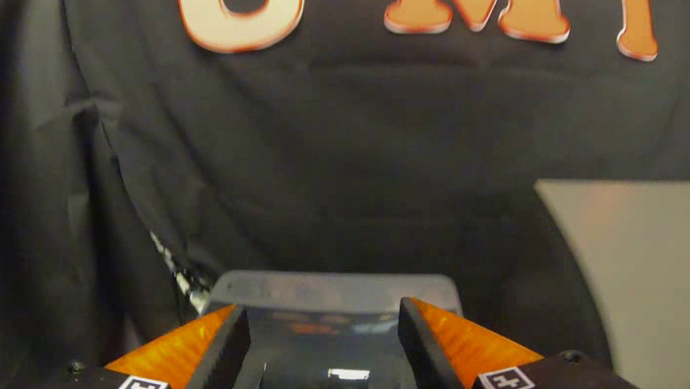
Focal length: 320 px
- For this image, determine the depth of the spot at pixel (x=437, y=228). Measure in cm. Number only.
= 75.7
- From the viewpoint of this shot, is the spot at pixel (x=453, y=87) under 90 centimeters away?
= Yes
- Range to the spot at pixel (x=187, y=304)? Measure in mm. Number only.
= 985
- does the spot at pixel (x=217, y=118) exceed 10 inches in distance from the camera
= Yes
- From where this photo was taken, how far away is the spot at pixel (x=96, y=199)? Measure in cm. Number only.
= 57.5
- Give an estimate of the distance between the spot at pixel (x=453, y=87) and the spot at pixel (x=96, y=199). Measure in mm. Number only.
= 828
